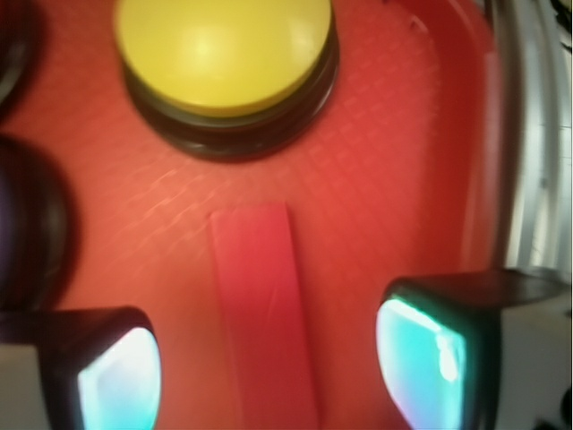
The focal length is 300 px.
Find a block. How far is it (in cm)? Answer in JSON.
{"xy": [263, 314], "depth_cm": 10.6}
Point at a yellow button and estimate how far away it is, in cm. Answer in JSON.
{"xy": [222, 53], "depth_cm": 9.0}
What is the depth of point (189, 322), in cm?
11.8
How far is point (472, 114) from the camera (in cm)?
11.5
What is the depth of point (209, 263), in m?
0.119
